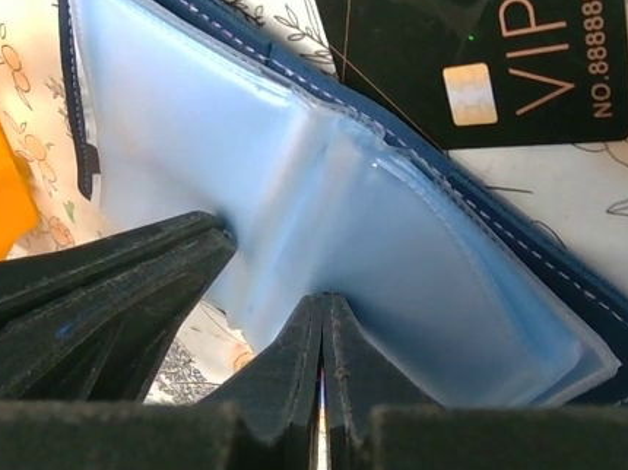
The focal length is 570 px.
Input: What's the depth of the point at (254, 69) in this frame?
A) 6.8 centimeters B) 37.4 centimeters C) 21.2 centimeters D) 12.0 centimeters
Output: D)
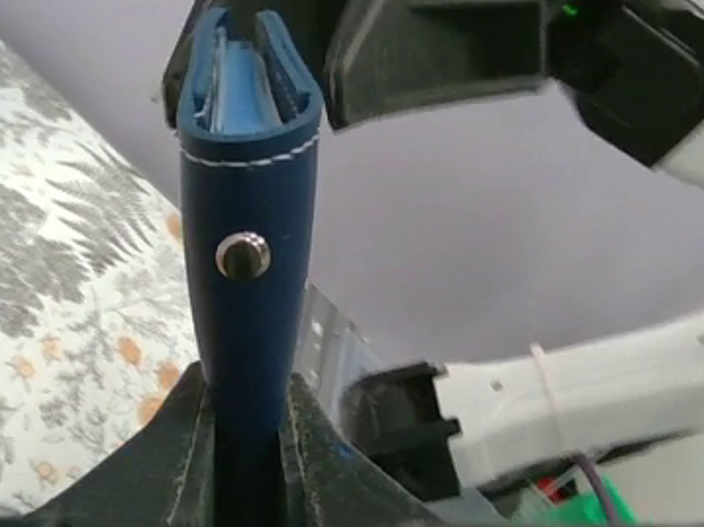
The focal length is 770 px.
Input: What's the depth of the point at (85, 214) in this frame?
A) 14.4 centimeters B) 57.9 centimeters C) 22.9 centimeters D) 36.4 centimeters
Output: B)
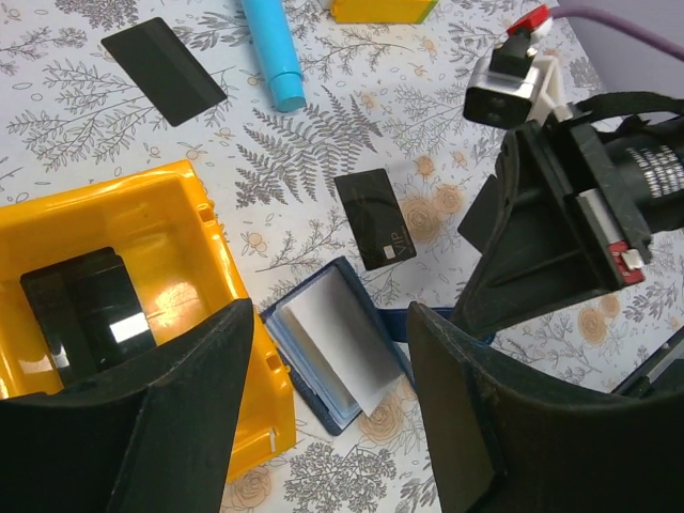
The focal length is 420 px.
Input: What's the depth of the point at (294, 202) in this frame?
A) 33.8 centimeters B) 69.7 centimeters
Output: A)
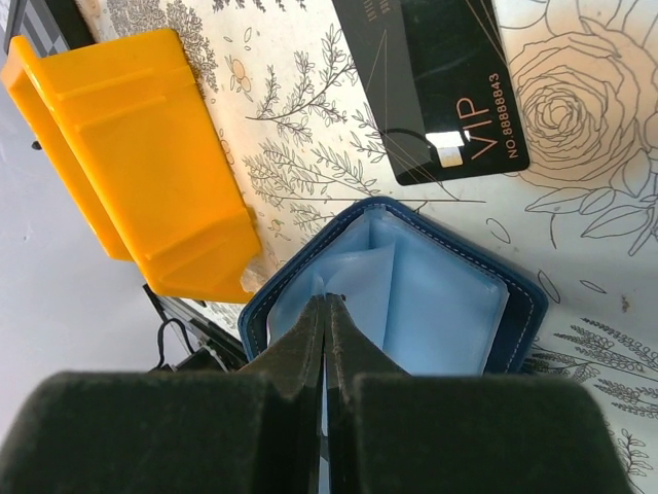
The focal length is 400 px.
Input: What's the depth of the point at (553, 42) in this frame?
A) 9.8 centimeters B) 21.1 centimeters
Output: A)
